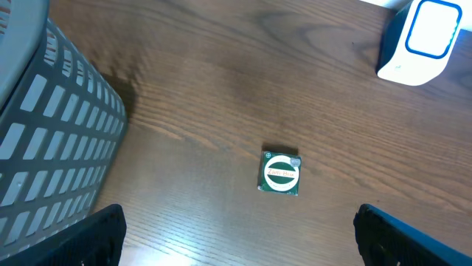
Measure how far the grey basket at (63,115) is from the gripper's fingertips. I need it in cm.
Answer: About 19.4cm.
